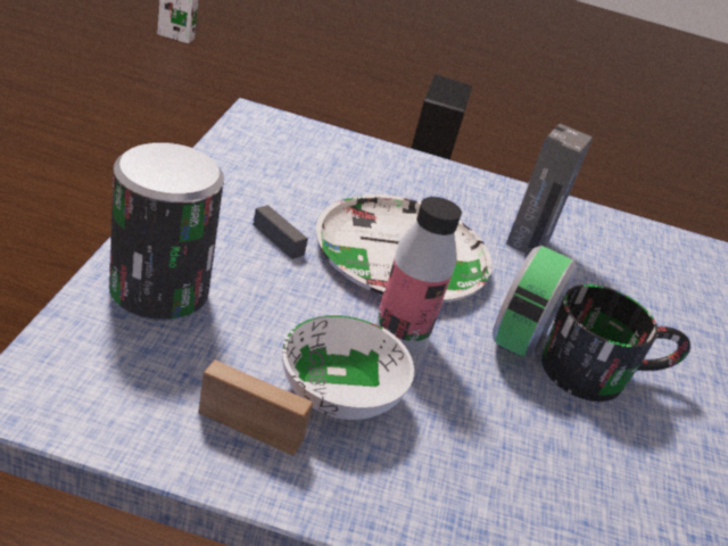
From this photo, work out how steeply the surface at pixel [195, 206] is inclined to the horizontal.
89 degrees
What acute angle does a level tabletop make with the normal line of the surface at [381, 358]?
36 degrees
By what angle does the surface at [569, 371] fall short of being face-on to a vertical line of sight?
85 degrees
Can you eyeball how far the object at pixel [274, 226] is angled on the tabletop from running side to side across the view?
48 degrees
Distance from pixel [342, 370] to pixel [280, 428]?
8.9 cm
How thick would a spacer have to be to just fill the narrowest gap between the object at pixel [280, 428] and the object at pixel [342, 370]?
0.9 cm
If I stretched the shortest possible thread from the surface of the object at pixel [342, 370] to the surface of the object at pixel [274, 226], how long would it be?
11.3 cm
